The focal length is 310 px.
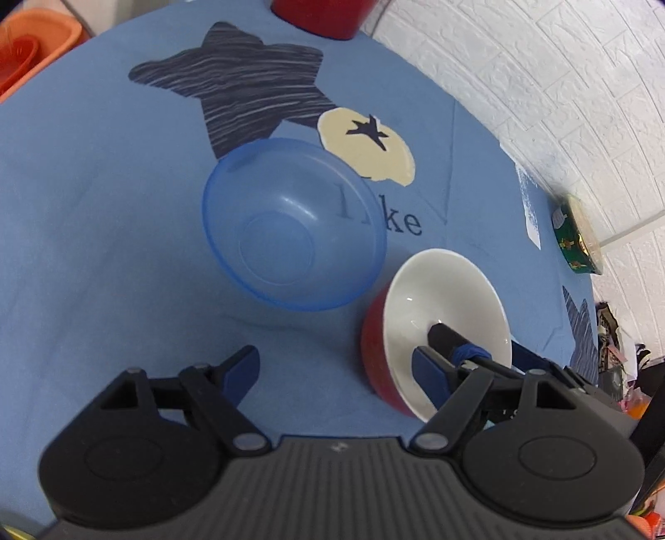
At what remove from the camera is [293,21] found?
11.89 inches

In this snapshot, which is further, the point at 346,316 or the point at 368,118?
the point at 368,118

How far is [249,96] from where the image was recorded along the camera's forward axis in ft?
0.731

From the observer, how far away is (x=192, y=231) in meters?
0.166

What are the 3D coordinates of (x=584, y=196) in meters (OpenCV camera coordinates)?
(0.494, -0.163, 0.479)

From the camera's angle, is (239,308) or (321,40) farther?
(321,40)

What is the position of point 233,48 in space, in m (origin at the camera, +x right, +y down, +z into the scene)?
(-0.111, -0.230, 0.236)

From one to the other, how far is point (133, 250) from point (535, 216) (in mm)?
523

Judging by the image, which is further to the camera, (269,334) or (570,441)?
(269,334)

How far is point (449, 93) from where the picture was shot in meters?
0.434

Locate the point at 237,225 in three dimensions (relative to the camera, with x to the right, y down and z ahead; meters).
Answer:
(-0.065, -0.031, 0.181)

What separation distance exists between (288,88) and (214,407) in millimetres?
276

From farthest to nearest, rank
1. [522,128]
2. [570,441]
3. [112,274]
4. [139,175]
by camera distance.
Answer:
[522,128]
[139,175]
[112,274]
[570,441]

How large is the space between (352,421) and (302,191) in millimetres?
152

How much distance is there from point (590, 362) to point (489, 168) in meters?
0.370

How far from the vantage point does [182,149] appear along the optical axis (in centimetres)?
17.8

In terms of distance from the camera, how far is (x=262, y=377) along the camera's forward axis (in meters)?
0.158

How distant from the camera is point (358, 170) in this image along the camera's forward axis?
0.820 feet

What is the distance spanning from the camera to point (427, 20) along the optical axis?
0.344 metres

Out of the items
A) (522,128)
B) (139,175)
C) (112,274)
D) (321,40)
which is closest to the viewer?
(112,274)

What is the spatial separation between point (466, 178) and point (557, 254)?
0.246m

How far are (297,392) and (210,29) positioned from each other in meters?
0.361

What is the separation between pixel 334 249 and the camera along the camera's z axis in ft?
0.680
